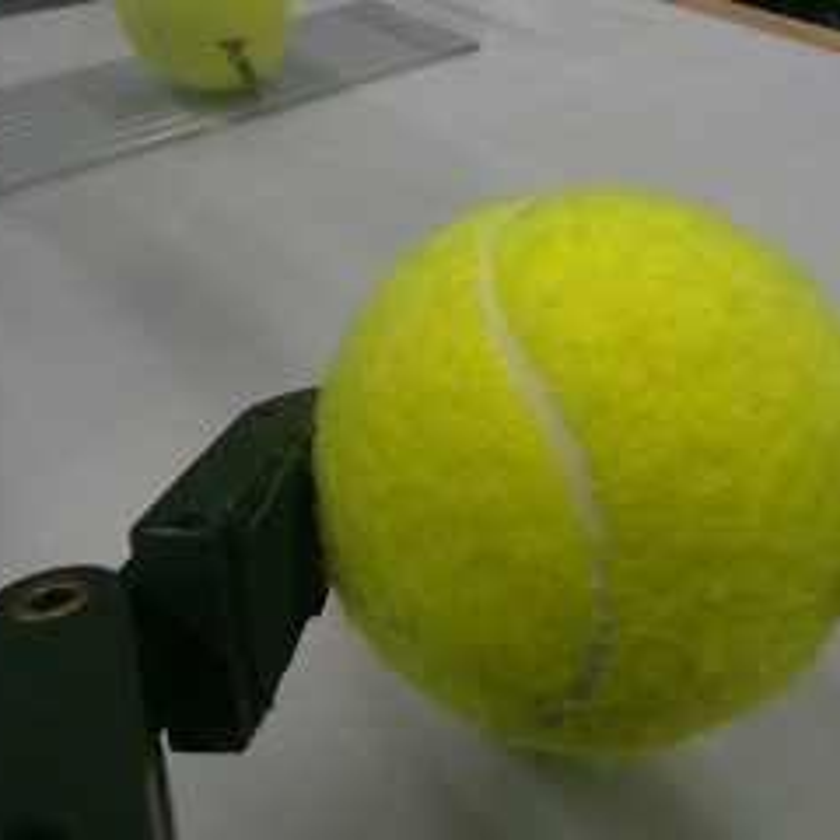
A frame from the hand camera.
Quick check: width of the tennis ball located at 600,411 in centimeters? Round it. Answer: 6
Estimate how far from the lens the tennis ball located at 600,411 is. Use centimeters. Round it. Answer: 7
